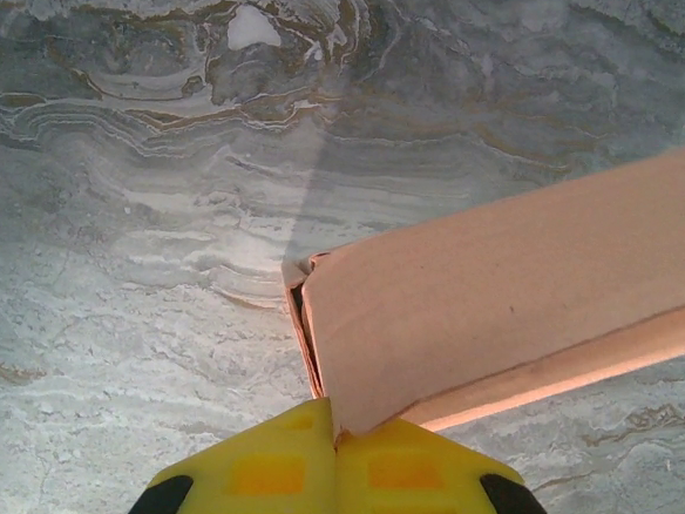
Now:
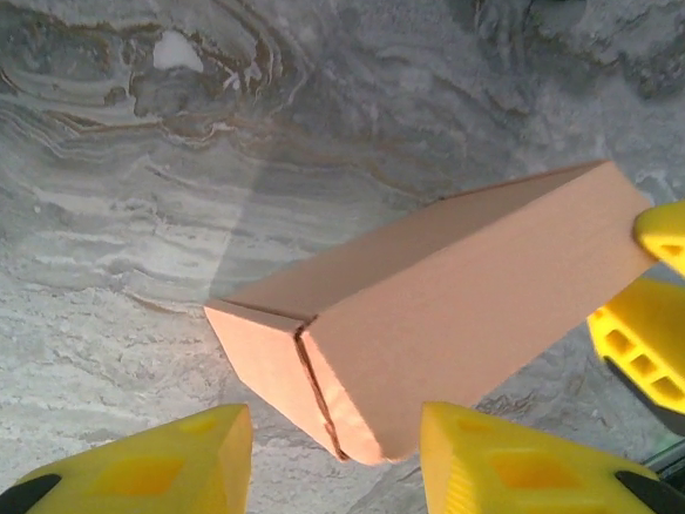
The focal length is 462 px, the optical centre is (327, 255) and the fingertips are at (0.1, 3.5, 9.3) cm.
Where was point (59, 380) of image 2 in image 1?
[157, 374]
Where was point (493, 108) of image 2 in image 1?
[659, 35]
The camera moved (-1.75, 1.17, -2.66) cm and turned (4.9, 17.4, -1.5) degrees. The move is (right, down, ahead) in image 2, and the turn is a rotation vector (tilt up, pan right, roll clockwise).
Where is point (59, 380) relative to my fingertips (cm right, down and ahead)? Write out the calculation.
In image 1: (157, 374)
Lens distortion: small
Corrected for the turn = (157, 374) rotated by (-4.9, -17.4, 1.5) degrees = (-42, 437)
Disparity in x = -42 − 59 = -101 px
Pixels from centre = -42 − 327 = -369 px
Depth = (focal length × move right − pixels from centre × move ahead) / disparity = (462 × (-1.75) − (-369) × (-2.66)) / (-101) = (-808.5 − 981.54) / (-101) = -1790.04 / (-101) = 17.7 cm
Right of the camera ≈ -10.4 cm
Down from the camera ≈ 4.9 cm
Offset = (right, down, depth) − fingertips = (-10.4, 4.9, 17.7) − (0.1, 3.5, 9.3) = (-10.5, 1.4, 8.4) cm
If I closed now, would that point be between the fingertips? no
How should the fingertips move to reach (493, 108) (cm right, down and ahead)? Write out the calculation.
In image 1: (659, 35)
Lens distortion: too large to triangulate
Depth ≈ 29.2 cm
Right of the camera ≈ 10.6 cm
Down from the camera ≈ -9.4 cm
Offset = (right, down, depth) − fingertips = (10.6, -9.4, 29.2) − (0.1, 3.5, 9.3) = (10.5, -12.9, 19.9) cm
If I closed now, would that point be between the fingertips? no
